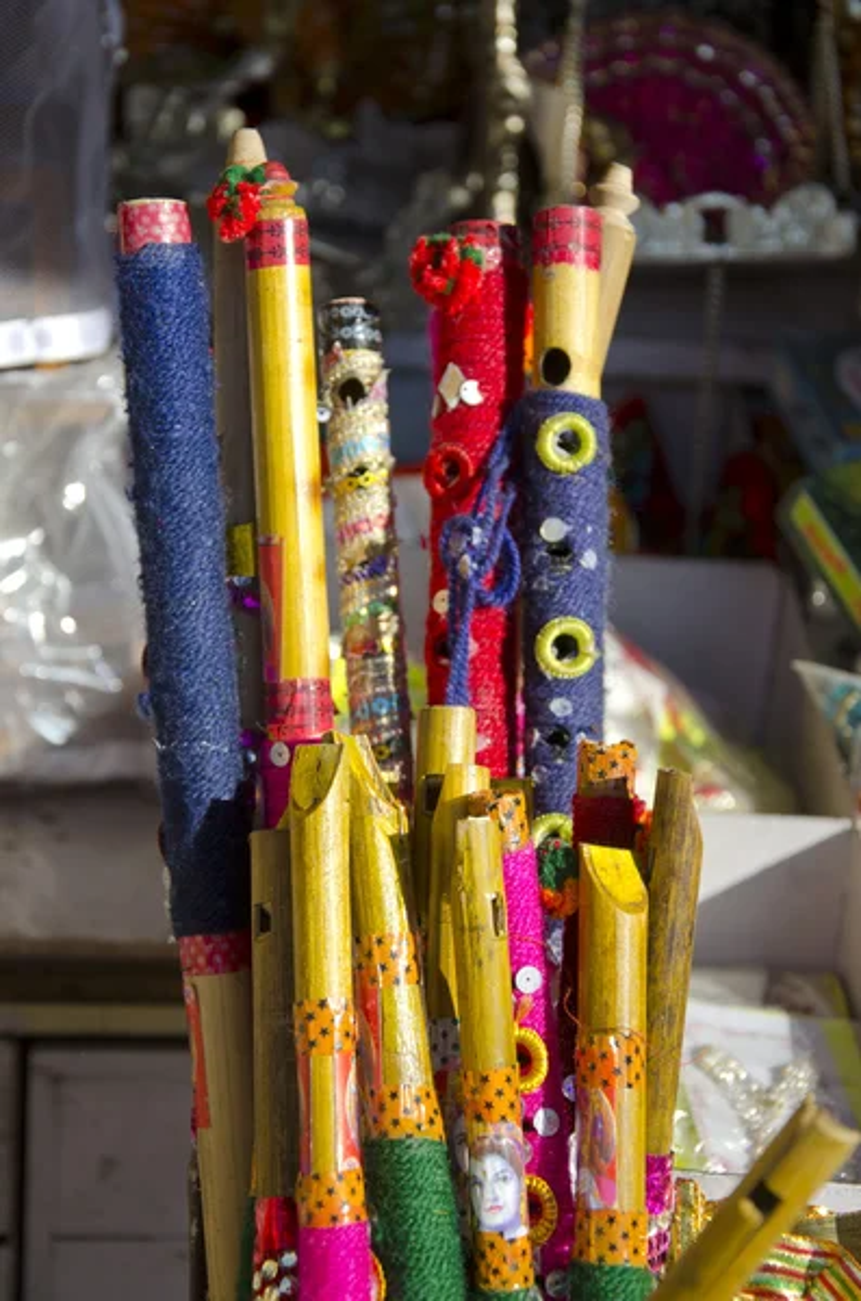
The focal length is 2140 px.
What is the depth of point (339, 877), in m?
0.601
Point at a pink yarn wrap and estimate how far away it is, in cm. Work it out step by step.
Position in the image: (547, 1028)
Opposite edges: (517, 851), (564, 1267)
Apparent span = √((564 - 517)² + (1267 - 851)²) = 419 px
Actual span ≈ 12.4 cm
Distance = focal length × actual span / apparent span = 2140 × 12.4 / 419 = 63.3 cm
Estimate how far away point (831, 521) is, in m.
1.068
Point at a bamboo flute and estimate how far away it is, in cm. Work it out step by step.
Position in the image: (280, 649)
Opposite edges: (272, 1282), (280, 172)
Apparent span = √((280 - 272)² + (1282 - 172)²) = 1110 px
Actual span ≈ 34.7 cm
Distance = focal length × actual span / apparent span = 2140 × 34.7 / 1110 = 66.9 cm
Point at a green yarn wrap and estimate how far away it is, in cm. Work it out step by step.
Position in the image: (415, 1219)
Opposite edges: (397, 1139), (432, 1299)
Apparent span = √((432 - 397)² + (1299 - 1139)²) = 164 px
Actual span ≈ 4.6 cm
Distance = focal length × actual span / apparent span = 2140 × 4.6 / 164 = 60.0 cm
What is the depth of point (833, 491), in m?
1.091
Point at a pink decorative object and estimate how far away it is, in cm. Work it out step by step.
Position in the image: (695, 107)
Opposite edges: (547, 46), (812, 170)
Apparent span = √((812 - 547)² + (170 - 46)²) = 293 px
Actual span ≈ 16.7 cm
Distance = focal length × actual span / apparent span = 2140 × 16.7 / 293 = 122.0 cm
